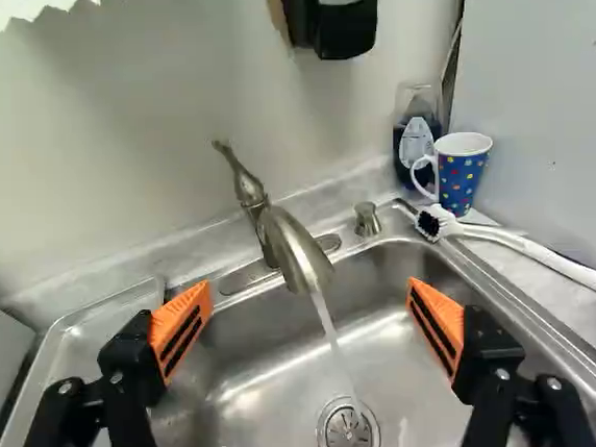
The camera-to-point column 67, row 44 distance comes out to 32.6 centimetres.
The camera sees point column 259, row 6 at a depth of 36.6 centimetres.
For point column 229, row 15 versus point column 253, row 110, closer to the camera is point column 229, row 15.
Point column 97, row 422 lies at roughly 10.7 centimetres from the camera.
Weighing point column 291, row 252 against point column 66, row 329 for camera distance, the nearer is point column 291, row 252.
